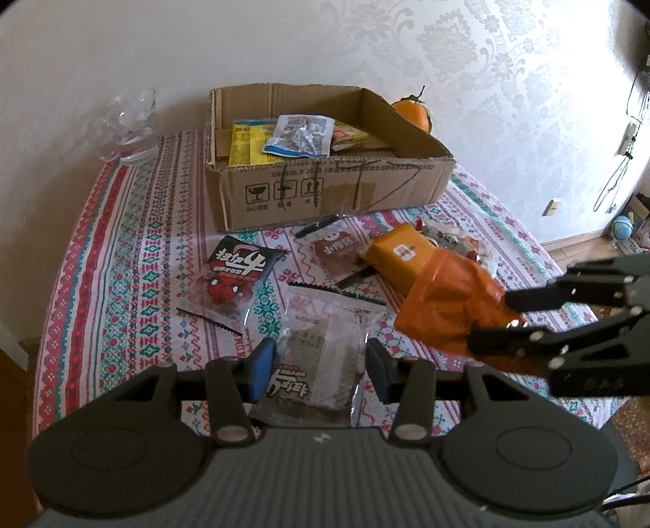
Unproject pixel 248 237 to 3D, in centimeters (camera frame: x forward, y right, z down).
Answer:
(27.5, -6.9, -3.2)

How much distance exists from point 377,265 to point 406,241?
3.3cm

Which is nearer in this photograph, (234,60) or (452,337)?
(452,337)

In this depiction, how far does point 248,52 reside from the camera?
356mm

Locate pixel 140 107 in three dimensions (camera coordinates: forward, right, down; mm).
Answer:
(317, -251, -228)

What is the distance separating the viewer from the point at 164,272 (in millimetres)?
235

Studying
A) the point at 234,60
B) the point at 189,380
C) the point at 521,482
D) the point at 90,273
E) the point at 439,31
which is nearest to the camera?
the point at 521,482

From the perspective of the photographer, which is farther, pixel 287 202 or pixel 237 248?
pixel 287 202

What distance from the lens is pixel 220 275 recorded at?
0.219 m

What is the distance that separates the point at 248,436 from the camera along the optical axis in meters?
0.058

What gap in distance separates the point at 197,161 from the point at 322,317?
315 mm

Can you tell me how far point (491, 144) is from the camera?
0.647 metres

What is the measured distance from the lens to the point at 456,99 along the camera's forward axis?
0.523m

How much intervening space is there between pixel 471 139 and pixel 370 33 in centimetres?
37.0

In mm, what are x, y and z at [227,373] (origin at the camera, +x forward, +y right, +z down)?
(88, -30, 31)

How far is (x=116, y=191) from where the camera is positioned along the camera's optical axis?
306mm

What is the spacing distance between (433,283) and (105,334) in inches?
9.65

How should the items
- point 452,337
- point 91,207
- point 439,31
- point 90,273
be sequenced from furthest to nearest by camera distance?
point 439,31 → point 91,207 → point 90,273 → point 452,337

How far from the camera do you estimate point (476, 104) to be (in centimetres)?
54.2

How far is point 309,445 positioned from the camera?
0.183 ft

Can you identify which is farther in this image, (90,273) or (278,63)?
(278,63)

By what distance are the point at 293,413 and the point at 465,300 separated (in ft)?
0.424

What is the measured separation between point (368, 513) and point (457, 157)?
75.8 cm
